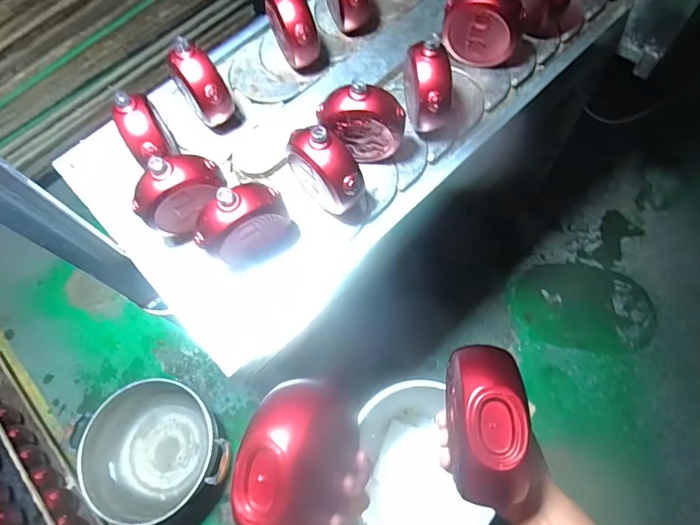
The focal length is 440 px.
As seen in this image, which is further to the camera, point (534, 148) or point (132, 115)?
point (534, 148)

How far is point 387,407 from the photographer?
1247 millimetres

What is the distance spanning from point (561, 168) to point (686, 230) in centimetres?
48.1

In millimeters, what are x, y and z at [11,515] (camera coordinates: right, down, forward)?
(-737, 551, 969)

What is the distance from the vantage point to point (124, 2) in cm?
141.1

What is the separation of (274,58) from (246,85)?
8.4 centimetres

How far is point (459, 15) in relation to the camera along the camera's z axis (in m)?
0.767

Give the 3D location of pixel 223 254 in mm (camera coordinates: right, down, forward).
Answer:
(-182, -12, 641)

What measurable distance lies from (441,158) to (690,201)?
112.3 centimetres

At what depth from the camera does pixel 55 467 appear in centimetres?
116.6

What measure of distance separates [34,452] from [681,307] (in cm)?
184.3

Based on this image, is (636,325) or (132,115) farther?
(636,325)

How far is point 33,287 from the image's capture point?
148.3 centimetres

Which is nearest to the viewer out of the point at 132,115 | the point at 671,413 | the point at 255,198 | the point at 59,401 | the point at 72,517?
the point at 255,198

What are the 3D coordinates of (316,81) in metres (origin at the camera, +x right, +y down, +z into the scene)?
(-0.064, -0.346, 0.850)

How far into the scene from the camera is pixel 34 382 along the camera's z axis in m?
1.375

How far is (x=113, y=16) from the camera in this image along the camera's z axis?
1.423 m

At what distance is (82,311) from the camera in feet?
4.728

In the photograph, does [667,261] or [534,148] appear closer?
[534,148]

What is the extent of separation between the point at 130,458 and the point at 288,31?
1.115m

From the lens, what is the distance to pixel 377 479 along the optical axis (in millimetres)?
1158

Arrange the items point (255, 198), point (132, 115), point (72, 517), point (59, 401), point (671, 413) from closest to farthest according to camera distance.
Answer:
point (255, 198)
point (132, 115)
point (72, 517)
point (671, 413)
point (59, 401)

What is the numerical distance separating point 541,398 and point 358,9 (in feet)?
3.526
